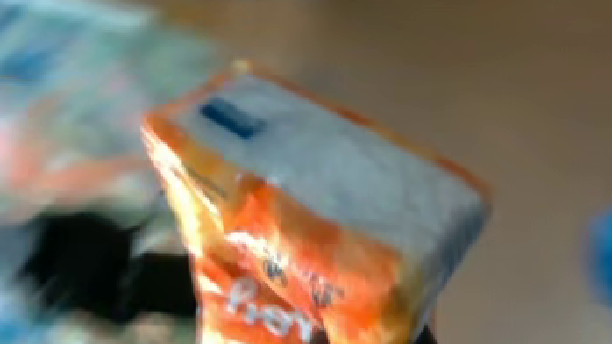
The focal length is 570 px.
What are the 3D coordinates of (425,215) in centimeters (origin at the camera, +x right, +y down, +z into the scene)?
(1.7, 0.6, 8.0)

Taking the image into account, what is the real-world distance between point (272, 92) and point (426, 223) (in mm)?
39

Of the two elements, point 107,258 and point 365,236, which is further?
point 107,258

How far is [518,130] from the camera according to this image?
0.762 feet

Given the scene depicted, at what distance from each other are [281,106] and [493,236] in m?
0.163

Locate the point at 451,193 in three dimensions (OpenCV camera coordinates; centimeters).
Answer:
(2.2, 0.3, 8.3)

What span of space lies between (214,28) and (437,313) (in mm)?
798

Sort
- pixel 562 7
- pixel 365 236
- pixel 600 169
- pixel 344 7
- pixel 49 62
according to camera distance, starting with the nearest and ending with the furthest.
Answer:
pixel 365 236, pixel 600 169, pixel 562 7, pixel 344 7, pixel 49 62

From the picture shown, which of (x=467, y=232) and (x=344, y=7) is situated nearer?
(x=467, y=232)

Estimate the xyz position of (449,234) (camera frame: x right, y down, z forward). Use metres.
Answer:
(0.020, 0.009, 0.079)

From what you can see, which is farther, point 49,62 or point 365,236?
point 49,62

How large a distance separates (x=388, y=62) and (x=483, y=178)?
0.459 feet

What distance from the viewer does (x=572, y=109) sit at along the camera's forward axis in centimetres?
20.5

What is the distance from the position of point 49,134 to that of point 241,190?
1.193 m

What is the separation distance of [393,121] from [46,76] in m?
1.008

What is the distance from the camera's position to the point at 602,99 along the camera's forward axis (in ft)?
0.632

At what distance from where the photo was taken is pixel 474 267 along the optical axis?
241 millimetres

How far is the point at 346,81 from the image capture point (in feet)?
1.401

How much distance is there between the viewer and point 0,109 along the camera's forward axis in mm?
1184

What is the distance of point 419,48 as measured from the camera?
328mm

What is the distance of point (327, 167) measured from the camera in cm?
8.8

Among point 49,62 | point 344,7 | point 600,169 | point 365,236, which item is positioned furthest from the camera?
point 49,62

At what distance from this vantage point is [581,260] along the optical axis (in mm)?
187
